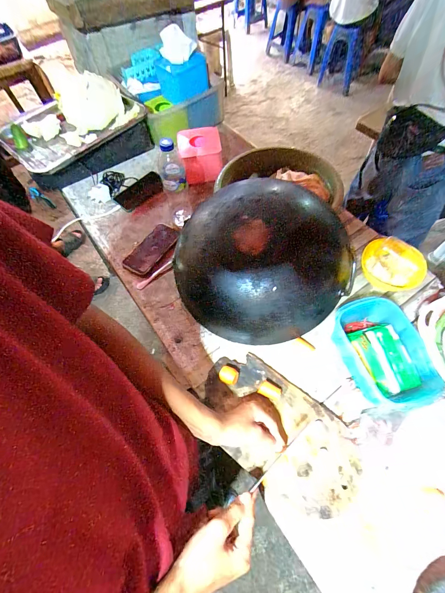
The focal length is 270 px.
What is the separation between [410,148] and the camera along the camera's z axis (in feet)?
3.295

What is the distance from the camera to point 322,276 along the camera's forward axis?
21.05 inches

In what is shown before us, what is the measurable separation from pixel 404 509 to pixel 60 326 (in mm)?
572

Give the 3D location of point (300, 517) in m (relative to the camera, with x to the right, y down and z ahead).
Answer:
(0.124, 0.354, 0.435)

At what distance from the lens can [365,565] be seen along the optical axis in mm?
408

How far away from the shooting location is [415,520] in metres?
0.432

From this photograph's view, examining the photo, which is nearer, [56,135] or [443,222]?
[56,135]

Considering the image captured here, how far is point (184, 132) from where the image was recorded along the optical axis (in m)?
0.816

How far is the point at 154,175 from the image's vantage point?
804 mm

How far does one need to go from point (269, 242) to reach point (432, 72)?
86.2cm

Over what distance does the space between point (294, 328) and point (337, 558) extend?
1.182ft

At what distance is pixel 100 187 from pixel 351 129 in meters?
2.231

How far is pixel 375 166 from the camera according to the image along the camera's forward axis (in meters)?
1.155

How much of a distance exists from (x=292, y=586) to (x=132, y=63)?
1961 millimetres

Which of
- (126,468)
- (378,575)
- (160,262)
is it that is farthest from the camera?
(160,262)

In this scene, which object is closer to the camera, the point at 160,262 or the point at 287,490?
the point at 287,490

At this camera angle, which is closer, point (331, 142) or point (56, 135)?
point (56, 135)

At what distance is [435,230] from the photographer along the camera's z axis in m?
1.811

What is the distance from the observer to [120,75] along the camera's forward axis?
943 mm

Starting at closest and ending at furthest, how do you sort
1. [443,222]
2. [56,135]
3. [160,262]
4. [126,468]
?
[126,468] → [160,262] → [56,135] → [443,222]

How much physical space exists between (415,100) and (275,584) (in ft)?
5.853

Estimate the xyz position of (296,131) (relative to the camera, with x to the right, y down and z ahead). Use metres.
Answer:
(0.676, -1.498, 2.473)

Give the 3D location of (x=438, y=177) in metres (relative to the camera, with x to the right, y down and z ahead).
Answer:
(0.819, -0.450, 1.031)
